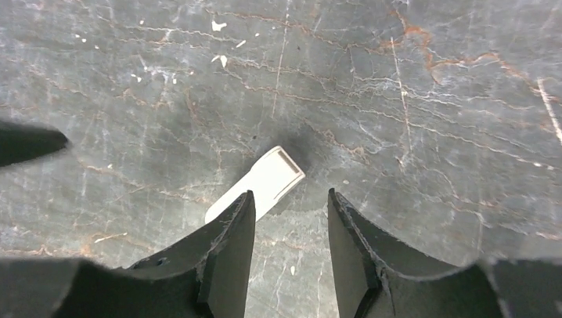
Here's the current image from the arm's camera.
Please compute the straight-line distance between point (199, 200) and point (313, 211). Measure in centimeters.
8.7
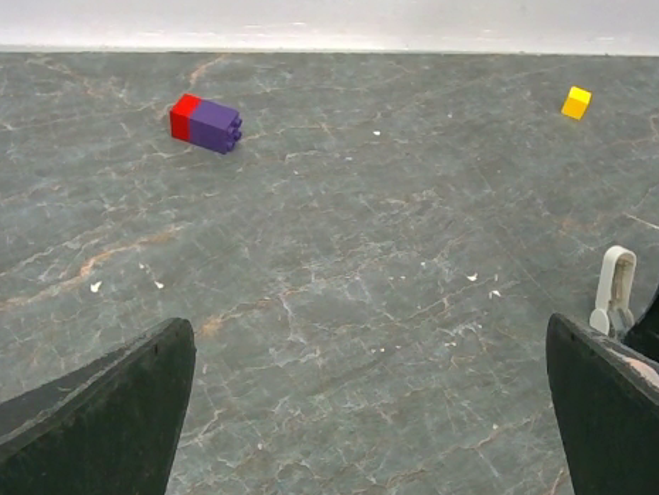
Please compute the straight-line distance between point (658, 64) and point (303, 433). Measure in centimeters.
74.4
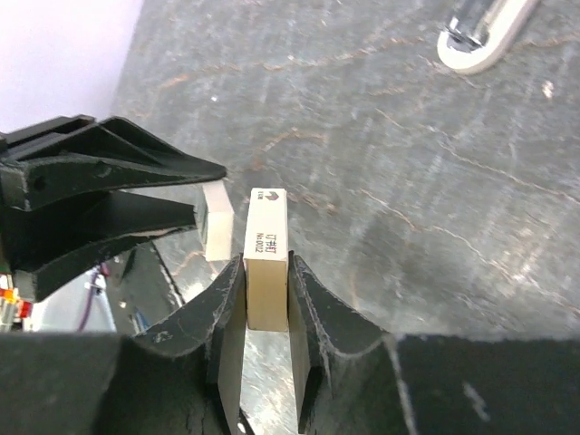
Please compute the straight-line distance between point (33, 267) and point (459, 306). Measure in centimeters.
19.4
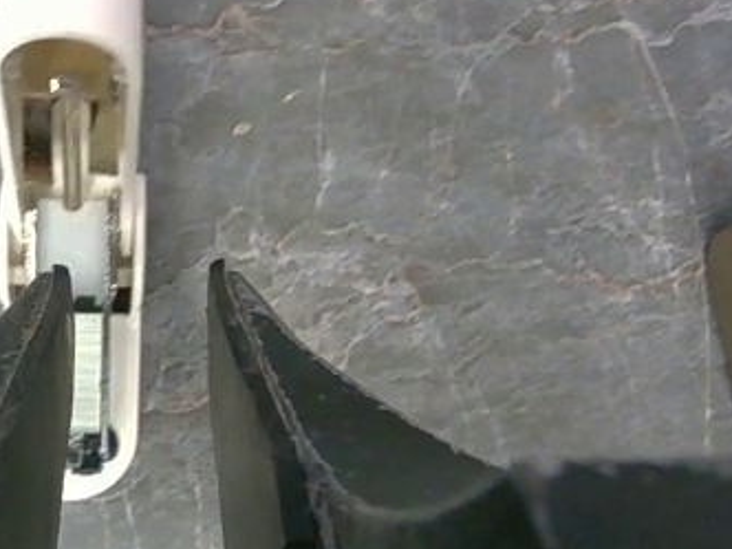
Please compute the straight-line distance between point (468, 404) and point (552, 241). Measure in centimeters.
3.9
